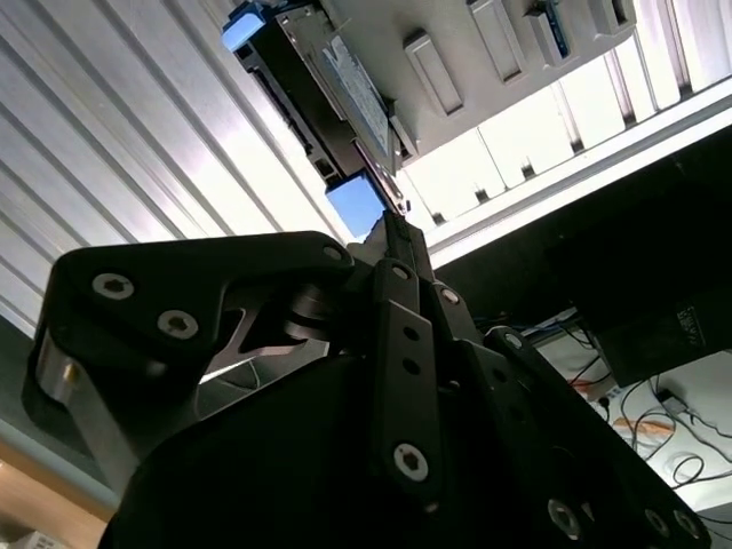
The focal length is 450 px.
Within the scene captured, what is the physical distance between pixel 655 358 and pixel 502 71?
1.022 m

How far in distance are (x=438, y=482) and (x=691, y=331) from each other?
47.22 inches

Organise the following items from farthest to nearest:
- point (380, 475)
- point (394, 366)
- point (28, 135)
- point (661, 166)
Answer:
point (661, 166) > point (28, 135) > point (394, 366) > point (380, 475)

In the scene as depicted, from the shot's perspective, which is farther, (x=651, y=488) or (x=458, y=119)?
(x=458, y=119)

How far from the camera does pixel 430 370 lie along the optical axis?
0.085 meters

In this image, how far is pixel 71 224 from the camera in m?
0.383

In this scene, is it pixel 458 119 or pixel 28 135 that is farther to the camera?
pixel 28 135

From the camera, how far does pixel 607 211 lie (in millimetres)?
1216

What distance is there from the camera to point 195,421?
0.072 m

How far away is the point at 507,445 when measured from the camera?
0.241ft

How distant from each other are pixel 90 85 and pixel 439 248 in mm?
295

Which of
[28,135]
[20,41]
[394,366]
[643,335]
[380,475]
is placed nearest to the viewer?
[380,475]

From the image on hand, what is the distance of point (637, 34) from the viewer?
0.299 m

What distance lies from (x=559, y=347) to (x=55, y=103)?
4.238 ft

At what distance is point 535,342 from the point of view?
129.2cm

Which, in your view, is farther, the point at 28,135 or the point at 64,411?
the point at 28,135

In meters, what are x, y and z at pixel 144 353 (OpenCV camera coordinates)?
(-0.034, 0.013, 0.070)

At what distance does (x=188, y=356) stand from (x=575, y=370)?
146.6cm

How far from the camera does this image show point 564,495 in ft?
0.227

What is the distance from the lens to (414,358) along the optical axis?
0.086 metres

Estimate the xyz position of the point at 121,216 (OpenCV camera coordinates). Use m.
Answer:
(-0.205, -0.046, 0.379)

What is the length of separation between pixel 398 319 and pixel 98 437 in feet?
0.185

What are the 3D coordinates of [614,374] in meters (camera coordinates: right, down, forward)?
(0.605, 0.249, 1.087)
